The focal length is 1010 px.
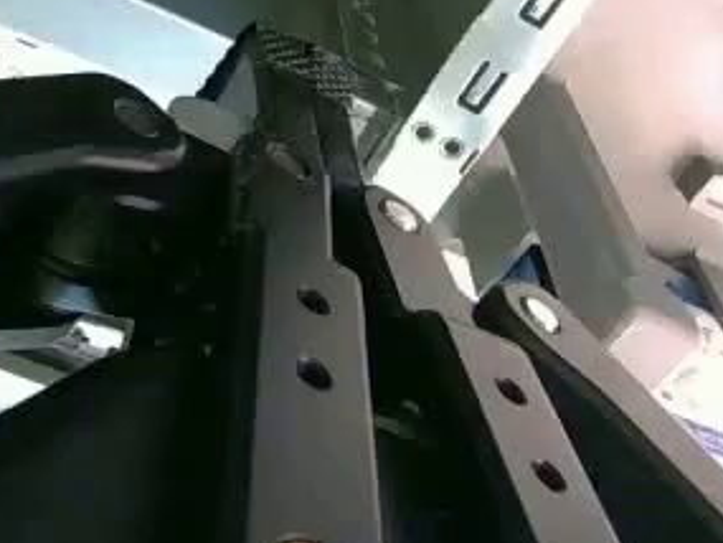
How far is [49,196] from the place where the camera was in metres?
0.101

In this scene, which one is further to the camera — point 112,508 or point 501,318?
point 501,318

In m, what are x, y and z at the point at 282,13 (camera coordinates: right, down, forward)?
(-0.018, -0.060, 0.232)

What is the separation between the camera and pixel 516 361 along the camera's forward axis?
10.8 cm

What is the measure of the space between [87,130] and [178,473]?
0.042m

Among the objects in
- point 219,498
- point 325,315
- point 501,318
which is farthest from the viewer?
point 501,318

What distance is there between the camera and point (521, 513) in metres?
0.086

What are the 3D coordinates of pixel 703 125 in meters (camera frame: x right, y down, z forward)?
(0.133, -0.058, 0.413)

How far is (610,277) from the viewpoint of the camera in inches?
11.81

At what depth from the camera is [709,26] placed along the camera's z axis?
0.385m

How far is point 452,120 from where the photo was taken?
211 mm

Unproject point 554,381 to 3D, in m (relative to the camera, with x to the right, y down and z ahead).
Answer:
(0.021, 0.012, 0.119)

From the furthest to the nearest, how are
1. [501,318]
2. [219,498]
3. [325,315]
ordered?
[501,318]
[325,315]
[219,498]

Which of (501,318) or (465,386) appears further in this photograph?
(501,318)

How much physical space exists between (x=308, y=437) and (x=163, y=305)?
0.130 ft

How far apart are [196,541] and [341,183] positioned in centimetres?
6.8

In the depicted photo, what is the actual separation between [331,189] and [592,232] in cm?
20.0

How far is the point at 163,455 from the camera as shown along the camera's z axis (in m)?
0.083

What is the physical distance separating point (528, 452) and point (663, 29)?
32.4 cm

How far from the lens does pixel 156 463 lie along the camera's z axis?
0.082m

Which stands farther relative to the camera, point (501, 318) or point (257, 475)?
point (501, 318)

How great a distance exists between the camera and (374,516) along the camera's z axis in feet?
0.255
